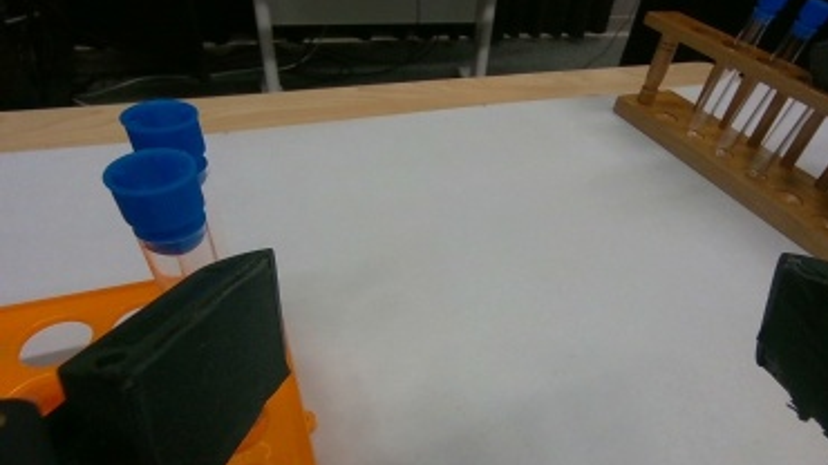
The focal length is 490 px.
(1) Would taping a card over the right half of the image leave the blue cap near [148, 177] mostly uncovered?
Solution: yes
(2) Which side of the photo is the blue cap near [148, 177] not on, left or right?
Solution: right
